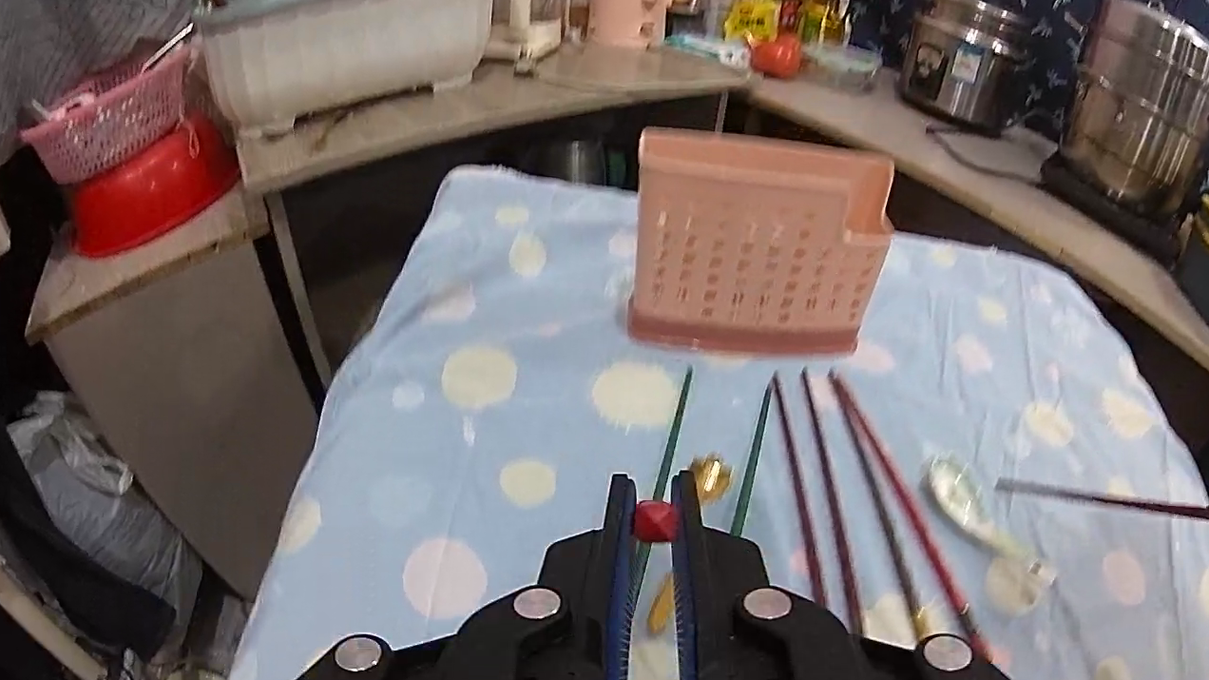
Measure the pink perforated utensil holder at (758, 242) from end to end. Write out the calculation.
Physical span ≈ 16.1 cm
Edge pixels: (751, 353), (770, 140)
Span in the image = √((770 - 751)² + (353 - 140)²) = 214 px
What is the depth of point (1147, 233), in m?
0.664
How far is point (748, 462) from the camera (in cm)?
36.2
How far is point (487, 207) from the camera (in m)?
0.554
